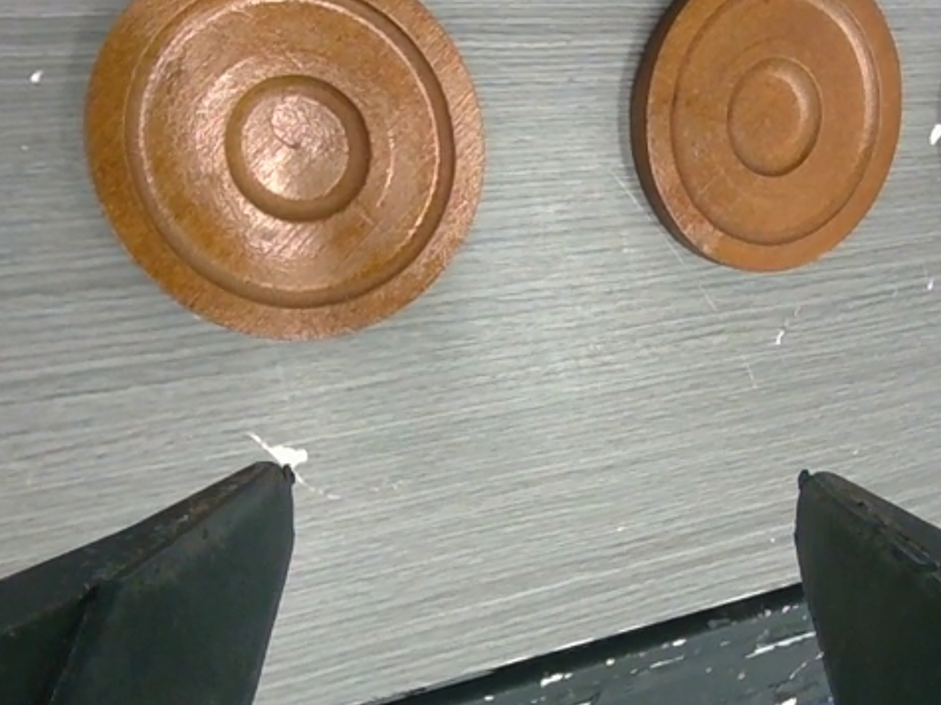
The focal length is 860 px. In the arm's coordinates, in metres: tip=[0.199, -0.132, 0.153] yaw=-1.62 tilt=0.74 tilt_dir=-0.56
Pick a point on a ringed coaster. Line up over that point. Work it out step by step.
Ringed coaster: pixel (286, 149)
Going straight down, the gripper lands at: (369, 336)
Gap right in the image ≈ -0.023 m
Gap up in the image ≈ 0.058 m
Image right, in the arm's axes = (cos(yaw), sin(yaw)) = (cos(-1.62), sin(-1.62)) = (-0.049, -0.999)
Image up, in the arm's axes = (-sin(yaw), cos(yaw)) = (0.999, -0.049)
Move = gap right × image right + gap up × image up = -0.023 × (-0.049, -0.999) + 0.058 × (0.999, -0.049) = (0.059, 0.020) m
Goal = tip + move = (0.199, -0.132) + (0.059, 0.020) = (0.258, -0.112) m
Length of the move = √(0.059² + 0.020²) = 0.062 m
Lined up before moving (within 0.02 m)? 0.062 ≥ 0.02, so no
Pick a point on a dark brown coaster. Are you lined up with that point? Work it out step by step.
Dark brown coaster: pixel (769, 70)
Going straight down, the gripper lands at: (369, 336)
Gap right in the image ≈ 0.142 m
Gap up in the image ≈ 0.086 m
Image right, in the arm's axes = (cos(yaw), sin(yaw)) = (cos(-1.62), sin(-1.62)) = (-0.049, -0.999)
Image up, in the arm's axes = (-sin(yaw), cos(yaw)) = (0.999, -0.049)
Move = gap right × image right + gap up × image up = 0.142 × (-0.049, -0.999) + 0.086 × (0.999, -0.049) = (0.079, -0.146) m
Goal = tip + move = (0.199, -0.132) + (0.079, -0.146) = (0.278, -0.278) m
Length of the move = √(0.079² + (-0.146)²) = 0.166 m
Lined up (within 0.02 m)? 0.166 ≥ 0.02, so no
